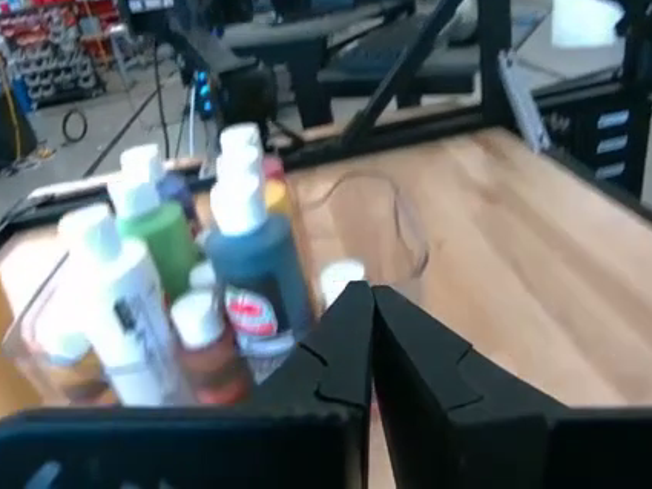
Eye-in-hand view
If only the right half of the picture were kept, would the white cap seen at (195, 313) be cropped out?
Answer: Yes
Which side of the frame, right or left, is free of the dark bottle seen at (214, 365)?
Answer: Right
